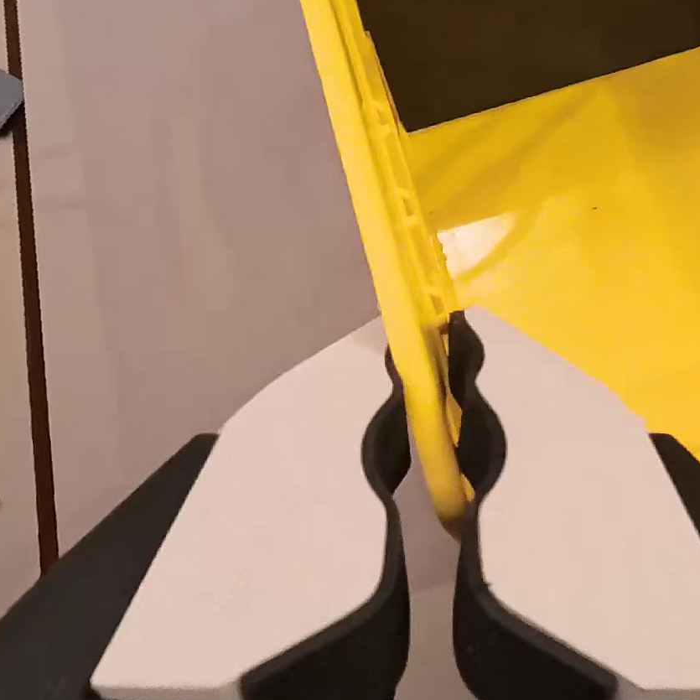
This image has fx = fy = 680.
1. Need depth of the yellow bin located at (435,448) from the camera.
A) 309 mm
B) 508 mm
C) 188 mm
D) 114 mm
D) 114 mm
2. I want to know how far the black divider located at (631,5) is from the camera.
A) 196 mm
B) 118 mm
A) 196 mm
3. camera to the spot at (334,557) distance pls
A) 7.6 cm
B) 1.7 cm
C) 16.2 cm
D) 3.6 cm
A) 7.6 cm
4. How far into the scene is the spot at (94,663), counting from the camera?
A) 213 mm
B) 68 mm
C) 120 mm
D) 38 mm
B) 68 mm
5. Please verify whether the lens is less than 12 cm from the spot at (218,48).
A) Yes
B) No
B) No
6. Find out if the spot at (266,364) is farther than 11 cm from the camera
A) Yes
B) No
A) Yes
